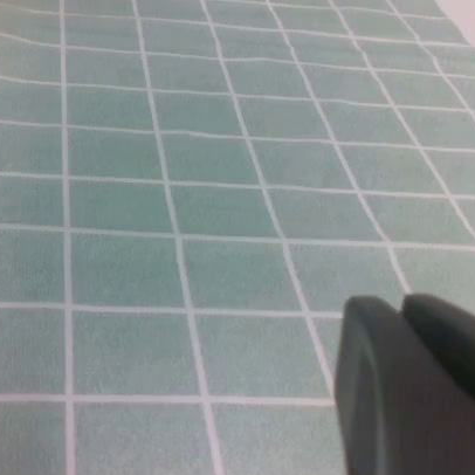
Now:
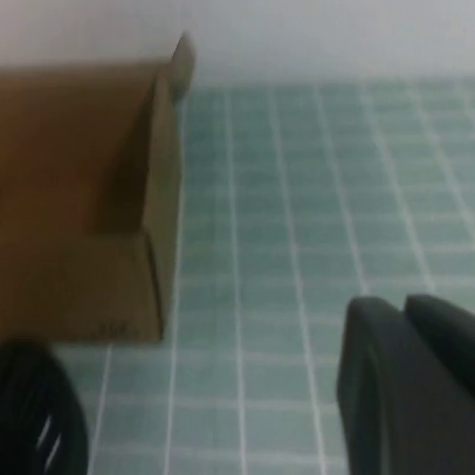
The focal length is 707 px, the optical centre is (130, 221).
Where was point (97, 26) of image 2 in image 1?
out of view
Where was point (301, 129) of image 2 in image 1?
out of view
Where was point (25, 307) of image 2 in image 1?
out of view
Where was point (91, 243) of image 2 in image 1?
out of view
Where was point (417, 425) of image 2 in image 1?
on the gripper
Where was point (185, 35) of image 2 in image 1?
out of view
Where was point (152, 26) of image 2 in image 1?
out of view
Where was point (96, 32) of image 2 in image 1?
out of view
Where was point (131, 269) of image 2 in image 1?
out of view
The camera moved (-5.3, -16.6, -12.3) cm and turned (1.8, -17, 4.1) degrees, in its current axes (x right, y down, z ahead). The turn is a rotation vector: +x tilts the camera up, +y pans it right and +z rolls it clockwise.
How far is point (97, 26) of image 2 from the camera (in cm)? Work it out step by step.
Same point in image 1: out of view, so can't triangulate
Estimated depth ≈ 77.8 cm
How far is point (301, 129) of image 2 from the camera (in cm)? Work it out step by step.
Same point in image 1: out of view, so can't triangulate
Estimated depth ≈ 72.7 cm
